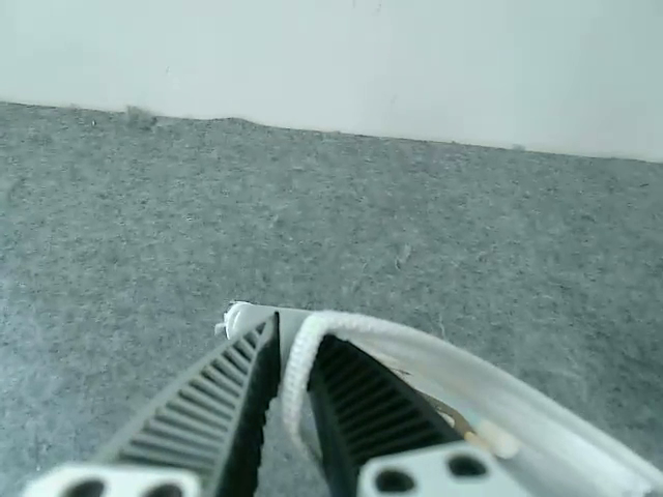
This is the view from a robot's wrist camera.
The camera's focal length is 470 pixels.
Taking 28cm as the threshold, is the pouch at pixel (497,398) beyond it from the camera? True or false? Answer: False.
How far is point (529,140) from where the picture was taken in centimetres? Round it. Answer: 43
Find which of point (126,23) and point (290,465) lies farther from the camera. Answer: point (126,23)
